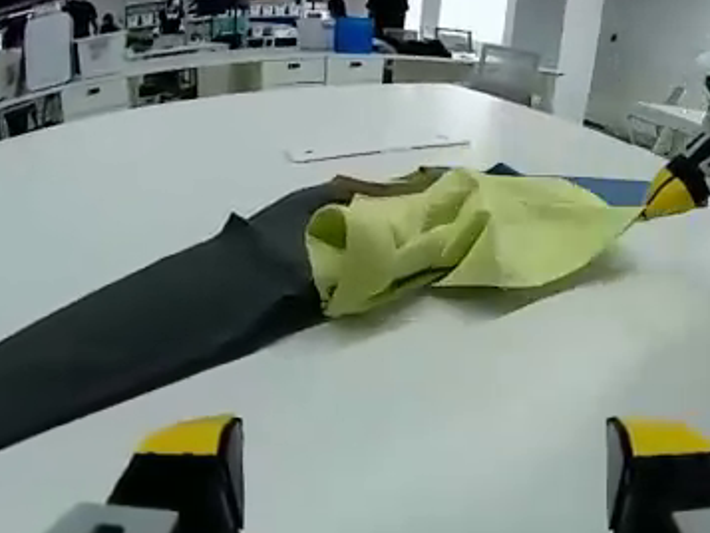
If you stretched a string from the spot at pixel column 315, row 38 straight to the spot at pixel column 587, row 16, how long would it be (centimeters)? 304.5
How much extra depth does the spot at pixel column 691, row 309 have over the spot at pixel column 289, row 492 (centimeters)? 10.1
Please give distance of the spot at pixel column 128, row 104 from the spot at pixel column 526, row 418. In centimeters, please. 234.2
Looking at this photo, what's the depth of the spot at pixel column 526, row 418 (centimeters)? 19.7
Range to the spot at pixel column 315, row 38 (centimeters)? 266.7
